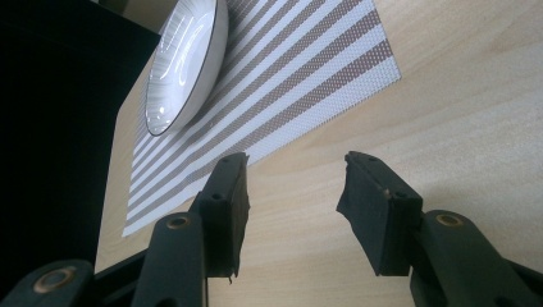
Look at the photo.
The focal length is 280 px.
What's the range from the camera to the spot at pixel (78,246) (millimeters)? Answer: 1133 millimeters
What's the range from the camera to the spot at pixel (313,78) (millimeters)? Answer: 180 millimeters
What's the range from the camera to the spot at pixel (418,106) (millimeters)? Answer: 126 millimeters
What's the range from the camera to the spot at pixel (372,69) (millimeters)? Answer: 148 millimeters
What's the range from the camera to the spot at pixel (90,123) (millimeters)? Answer: 1310 millimeters
What's the range from the camera to the spot at pixel (146,21) (millimeters)? Answer: 1620 millimeters
What is the distance between the camera and the spot at pixel (453,120) (millimeters)? Answer: 113 millimeters
How far off is the spot at pixel (78,246) from the spot at pixel (146,21) (millimeters)? Answer: 1262 millimeters
